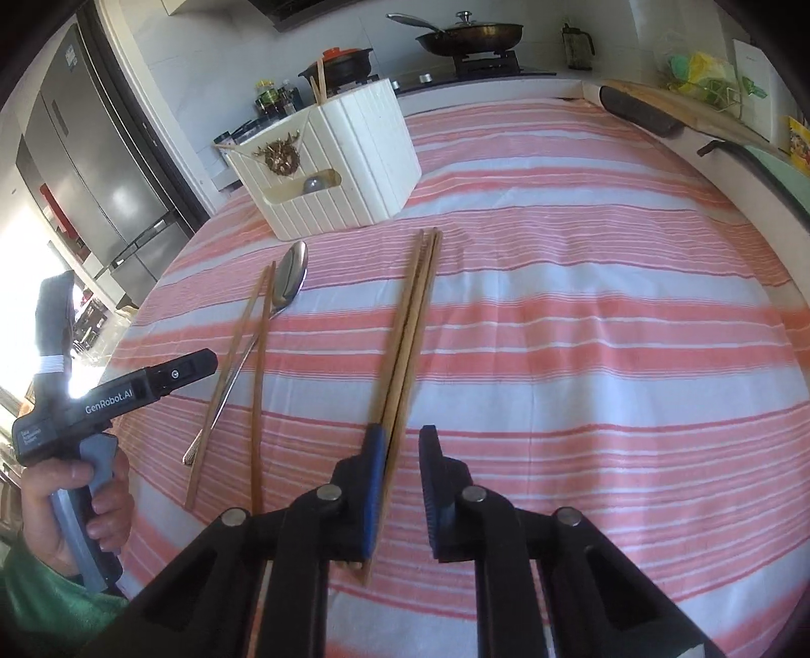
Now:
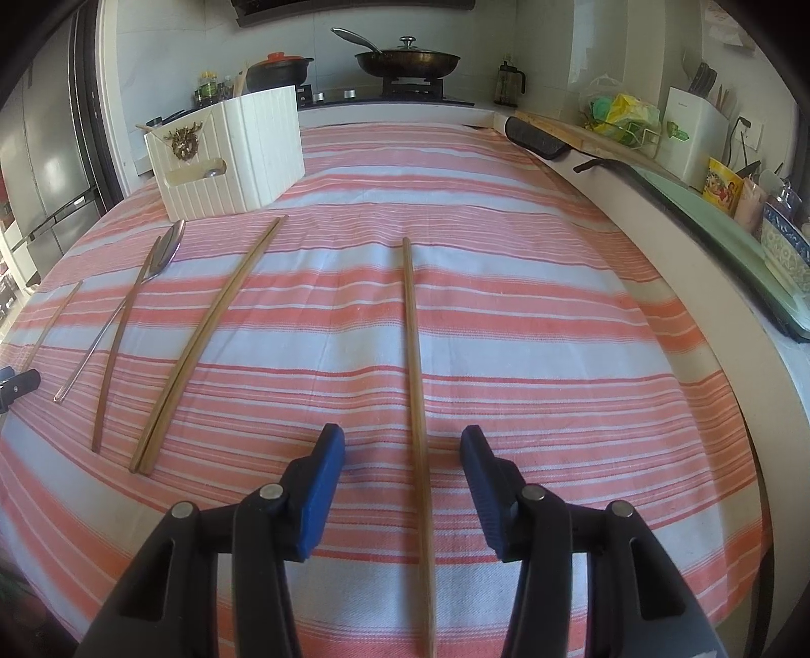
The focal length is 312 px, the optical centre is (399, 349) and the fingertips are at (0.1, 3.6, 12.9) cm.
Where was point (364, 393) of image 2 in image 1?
[584, 455]
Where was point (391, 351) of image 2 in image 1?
[606, 406]
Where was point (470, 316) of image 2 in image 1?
[661, 353]
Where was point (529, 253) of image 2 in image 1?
[689, 264]
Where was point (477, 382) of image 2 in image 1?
[676, 431]
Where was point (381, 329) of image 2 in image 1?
[591, 380]
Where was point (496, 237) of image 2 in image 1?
[657, 247]
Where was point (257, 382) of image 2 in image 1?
[464, 450]
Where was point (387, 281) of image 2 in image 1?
[579, 315]
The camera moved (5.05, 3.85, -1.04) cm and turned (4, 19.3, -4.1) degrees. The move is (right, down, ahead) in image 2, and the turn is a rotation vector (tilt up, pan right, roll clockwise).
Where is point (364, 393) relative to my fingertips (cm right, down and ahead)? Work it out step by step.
Same point in image 1: (584, 455)
Lens distortion: too large to triangulate
Depth ≈ 13.6 cm
Right of the camera = (x - centre x) × depth / focal length = (364 - 399) × 13.6 / 312 = -1.5 cm
Down from the camera = (y - centre y) × depth / focal length = (393 - 349) × 13.6 / 312 = 1.9 cm
From the fingertips = (right, down, depth) - fingertips = (-1.5, 1.9, 13.6) - (0.1, 3.6, 12.9) = (-1.6, -1.7, 0.7) cm
Would closing now pinch that exact spot? maybe
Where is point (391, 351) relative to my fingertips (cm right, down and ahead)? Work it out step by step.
Same point in image 1: (606, 406)
Lens distortion: too large to triangulate
Depth ≈ 15.2 cm
Right of the camera = (x - centre x) × depth / focal length = (391 - 399) × 15.2 / 312 = -0.4 cm
Down from the camera = (y - centre y) × depth / focal length = (351 - 349) × 15.2 / 312 = 0.1 cm
From the fingertips = (right, down, depth) - fingertips = (-0.4, 0.1, 15.2) - (0.1, 3.6, 12.9) = (-0.5, -3.5, 2.3) cm
Would closing now pinch that exact spot? no
